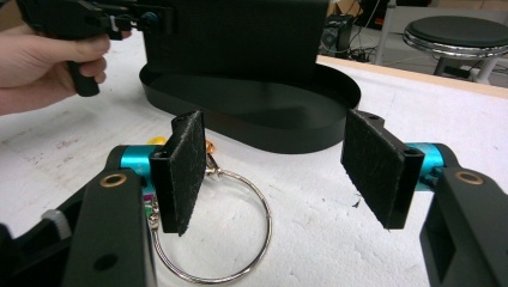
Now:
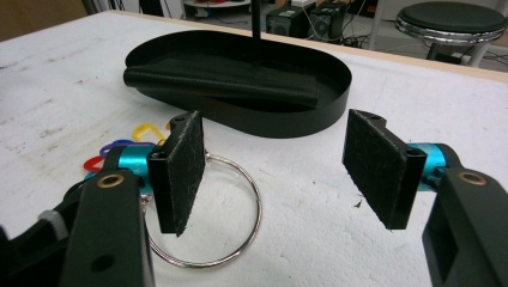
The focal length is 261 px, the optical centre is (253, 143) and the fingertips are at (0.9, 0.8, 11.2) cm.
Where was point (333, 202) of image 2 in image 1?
[343, 220]
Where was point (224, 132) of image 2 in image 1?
[234, 146]
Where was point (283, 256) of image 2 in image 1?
[293, 274]
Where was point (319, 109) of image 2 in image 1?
[328, 125]
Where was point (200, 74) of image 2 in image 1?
[212, 89]
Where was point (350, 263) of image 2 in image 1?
[360, 283]
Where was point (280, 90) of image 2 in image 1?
[290, 106]
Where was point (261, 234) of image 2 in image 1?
[271, 251]
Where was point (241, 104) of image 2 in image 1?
[251, 119]
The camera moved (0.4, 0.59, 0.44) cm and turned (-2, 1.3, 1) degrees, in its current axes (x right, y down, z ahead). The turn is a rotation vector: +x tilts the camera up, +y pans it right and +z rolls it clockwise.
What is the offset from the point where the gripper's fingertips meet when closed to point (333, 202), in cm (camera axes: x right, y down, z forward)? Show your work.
Same point in image 1: (343, 220)
Lens distortion: small
With the camera's turn undone = (343, 220) rotated by (2, -1.3, -1) degrees = (337, 208)
Shift in y = 208 - 202 = 6 px, too small to triangulate
Depth ≈ 19.1 cm
Right of the camera = (x - centre x) * depth / focal length = (333 - 253) * 19.1 / 261 = 5.9 cm
Down from the camera = (y - centre y) * depth / focal length = (202 - 143) * 19.1 / 261 = 4.3 cm
Offset = (right, down, depth) - fingertips = (5.9, 4.3, 19.1) - (0.9, 0.8, 11.2) = (5.0, 3.5, 7.9) cm
Between the fingers? no
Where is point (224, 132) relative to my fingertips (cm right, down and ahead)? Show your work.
Same point in image 1: (234, 146)
Lens distortion: small
With the camera's turn undone = (234, 146) rotated by (2, -1.3, -1) degrees = (228, 137)
Shift in y = 137 - 132 = 5 px, too small to triangulate
Depth ≈ 25.8 cm
Right of the camera = (x - centre x) * depth / focal length = (224 - 253) * 25.8 / 261 = -2.9 cm
Down from the camera = (y - centre y) * depth / focal length = (132 - 143) * 25.8 / 261 = -1.1 cm
Offset = (right, down, depth) - fingertips = (-2.9, -1.1, 25.8) - (0.9, 0.8, 11.2) = (-3.8, -1.9, 14.6) cm
Between the fingers? no
